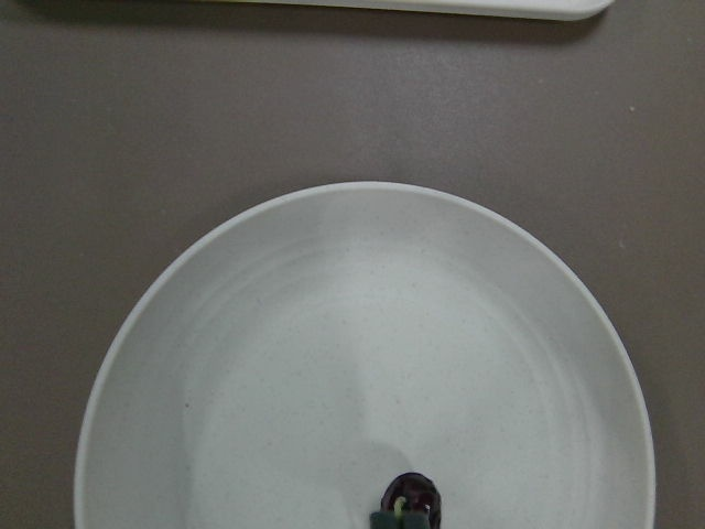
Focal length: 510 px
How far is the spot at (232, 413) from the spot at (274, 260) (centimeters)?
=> approx 6.0 centimeters
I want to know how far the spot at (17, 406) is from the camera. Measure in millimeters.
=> The spot at (17, 406) sits about 189 millimeters away.
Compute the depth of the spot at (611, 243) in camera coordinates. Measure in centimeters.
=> I'd estimate 22.8 centimeters.
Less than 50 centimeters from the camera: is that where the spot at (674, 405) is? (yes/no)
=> Yes.
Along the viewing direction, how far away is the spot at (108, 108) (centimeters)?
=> Estimated at 21.5 centimeters.
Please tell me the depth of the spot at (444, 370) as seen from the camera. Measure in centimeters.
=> Close to 20.3 centimeters.
